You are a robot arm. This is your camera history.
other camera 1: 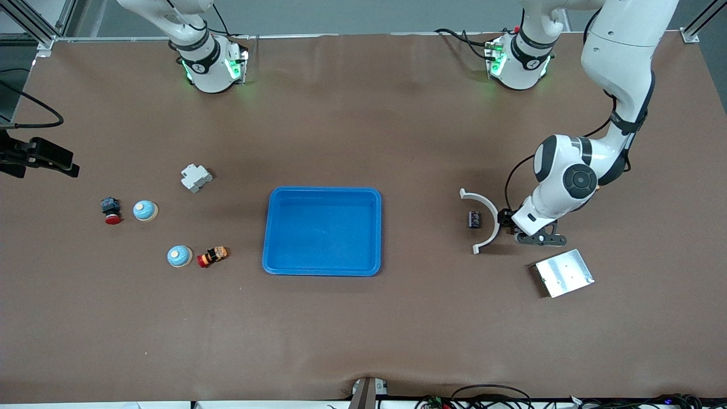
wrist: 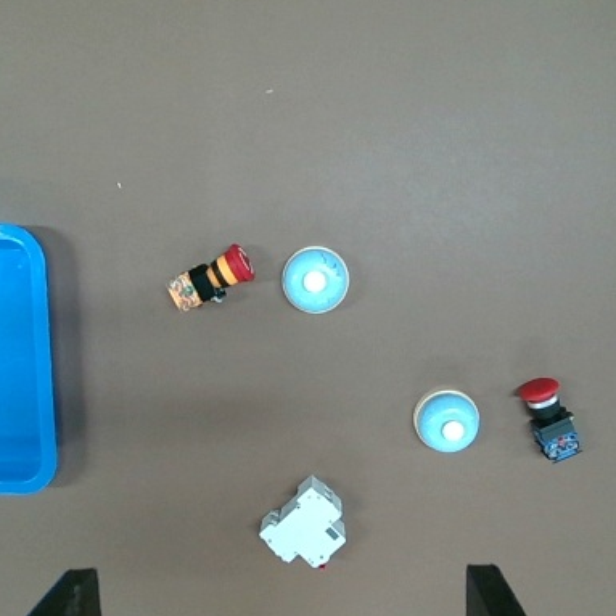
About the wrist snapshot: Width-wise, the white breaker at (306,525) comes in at 8.4 centimetres.
